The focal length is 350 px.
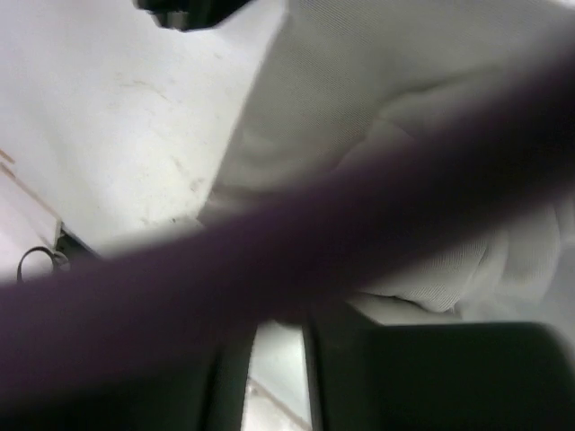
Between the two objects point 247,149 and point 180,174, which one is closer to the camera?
point 247,149

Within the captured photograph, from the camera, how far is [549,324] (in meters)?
0.21

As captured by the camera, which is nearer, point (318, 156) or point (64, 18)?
point (318, 156)

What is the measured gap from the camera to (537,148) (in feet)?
0.58

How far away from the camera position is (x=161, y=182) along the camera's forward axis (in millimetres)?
316

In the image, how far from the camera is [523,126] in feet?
0.58

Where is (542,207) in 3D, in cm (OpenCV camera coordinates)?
(13.3, -0.6, 18.3)

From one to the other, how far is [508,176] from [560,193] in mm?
26

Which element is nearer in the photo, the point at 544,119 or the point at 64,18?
the point at 544,119

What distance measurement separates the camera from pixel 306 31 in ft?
0.70

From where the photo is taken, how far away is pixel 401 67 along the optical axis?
198 mm

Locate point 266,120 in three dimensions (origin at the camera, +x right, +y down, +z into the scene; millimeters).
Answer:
(-16, -69, 248)

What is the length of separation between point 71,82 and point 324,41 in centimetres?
24.4

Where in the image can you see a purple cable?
(296, 242)

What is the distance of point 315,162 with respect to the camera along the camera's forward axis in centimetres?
24.3

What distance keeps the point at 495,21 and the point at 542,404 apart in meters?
0.20

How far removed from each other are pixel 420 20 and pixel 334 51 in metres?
0.05

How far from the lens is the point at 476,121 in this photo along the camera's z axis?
0.19 metres
